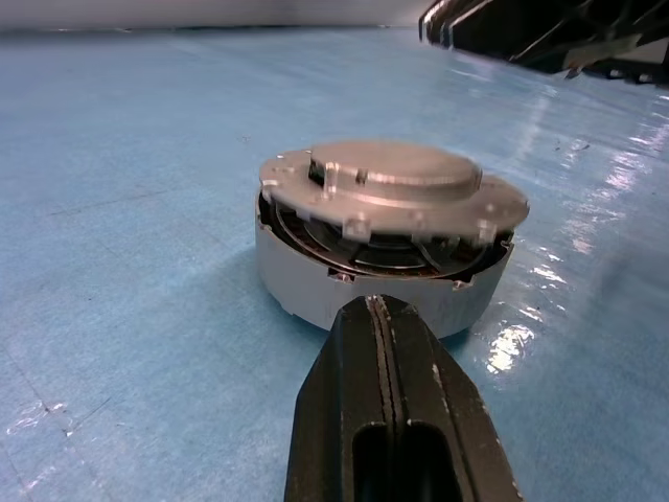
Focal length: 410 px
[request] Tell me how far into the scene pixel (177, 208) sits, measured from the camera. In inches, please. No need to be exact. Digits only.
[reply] 8
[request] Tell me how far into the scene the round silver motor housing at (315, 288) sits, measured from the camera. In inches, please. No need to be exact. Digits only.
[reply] 5
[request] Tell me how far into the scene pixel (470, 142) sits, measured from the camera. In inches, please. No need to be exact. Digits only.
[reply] 13
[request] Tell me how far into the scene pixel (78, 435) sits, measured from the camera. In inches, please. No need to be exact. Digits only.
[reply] 4
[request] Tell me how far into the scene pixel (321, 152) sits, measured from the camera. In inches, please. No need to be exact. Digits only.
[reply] 5
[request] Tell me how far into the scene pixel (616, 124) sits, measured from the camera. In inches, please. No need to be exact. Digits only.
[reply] 18
